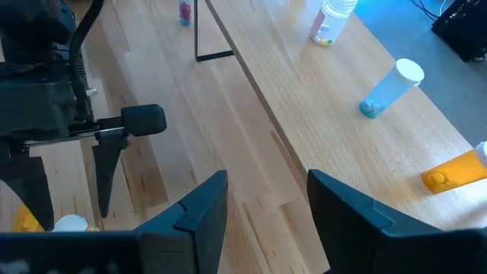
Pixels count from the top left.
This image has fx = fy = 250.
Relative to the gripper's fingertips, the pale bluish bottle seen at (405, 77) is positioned 12.2 cm right, 3.0 cm up and 11.8 cm forward.
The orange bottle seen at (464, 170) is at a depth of 20.1 cm.
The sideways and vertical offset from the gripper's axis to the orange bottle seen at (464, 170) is 16.7 cm right and 4.0 cm down.
